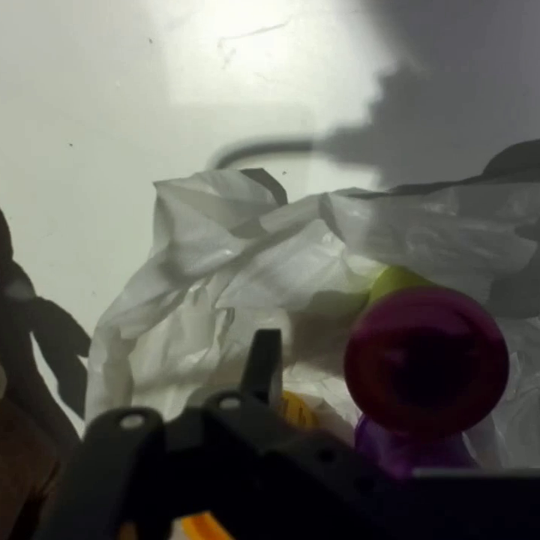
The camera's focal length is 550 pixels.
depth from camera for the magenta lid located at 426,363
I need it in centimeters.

16.8 cm.

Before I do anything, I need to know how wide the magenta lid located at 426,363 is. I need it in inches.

2.0 in.

